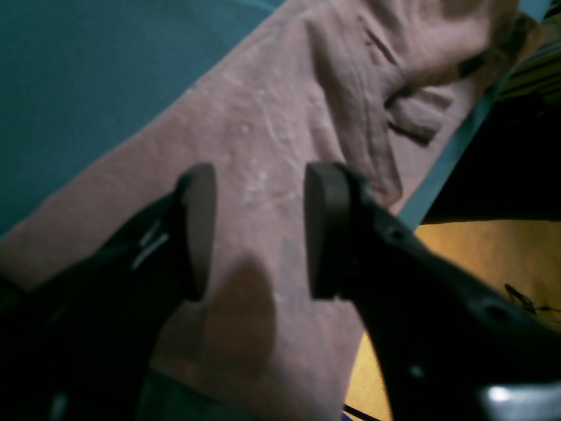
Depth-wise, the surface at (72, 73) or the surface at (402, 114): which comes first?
The surface at (72, 73).
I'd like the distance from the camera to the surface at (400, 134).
Its depth is about 0.25 metres.
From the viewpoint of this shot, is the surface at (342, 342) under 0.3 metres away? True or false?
True.
